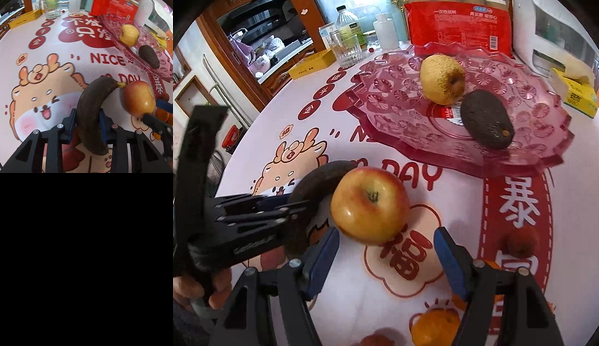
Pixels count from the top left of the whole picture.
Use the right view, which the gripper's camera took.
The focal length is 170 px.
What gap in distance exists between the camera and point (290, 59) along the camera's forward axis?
1.09m

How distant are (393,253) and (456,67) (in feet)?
0.74

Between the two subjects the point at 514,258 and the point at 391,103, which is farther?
the point at 391,103

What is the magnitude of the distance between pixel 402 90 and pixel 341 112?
113 mm

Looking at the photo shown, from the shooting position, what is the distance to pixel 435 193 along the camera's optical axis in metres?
0.16

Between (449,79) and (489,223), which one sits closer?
(489,223)

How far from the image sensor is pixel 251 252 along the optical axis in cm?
7.4

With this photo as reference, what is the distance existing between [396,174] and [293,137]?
22.0cm

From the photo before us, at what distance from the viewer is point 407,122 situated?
0.629 ft

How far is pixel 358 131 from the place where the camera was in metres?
0.24

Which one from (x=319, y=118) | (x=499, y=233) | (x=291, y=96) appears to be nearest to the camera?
(x=499, y=233)

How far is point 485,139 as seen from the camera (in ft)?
0.45

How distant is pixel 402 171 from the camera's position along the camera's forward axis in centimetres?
18.5

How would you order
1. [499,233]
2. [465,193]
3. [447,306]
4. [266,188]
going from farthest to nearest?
[266,188] > [465,193] > [499,233] > [447,306]

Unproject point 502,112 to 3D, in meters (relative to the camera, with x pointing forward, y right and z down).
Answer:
(0.133, 0.119, -0.064)

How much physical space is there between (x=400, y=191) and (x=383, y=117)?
85mm

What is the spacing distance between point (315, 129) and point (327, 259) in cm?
24.4

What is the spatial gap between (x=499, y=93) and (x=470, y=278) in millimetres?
266

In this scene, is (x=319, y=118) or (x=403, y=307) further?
(x=319, y=118)

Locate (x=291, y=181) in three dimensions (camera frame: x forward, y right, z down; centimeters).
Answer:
(22.3, -14.1, 1.0)

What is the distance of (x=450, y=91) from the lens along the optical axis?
0.18m

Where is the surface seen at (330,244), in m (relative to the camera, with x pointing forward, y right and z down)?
(0.092, -0.034, 0.043)

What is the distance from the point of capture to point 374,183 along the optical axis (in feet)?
0.41
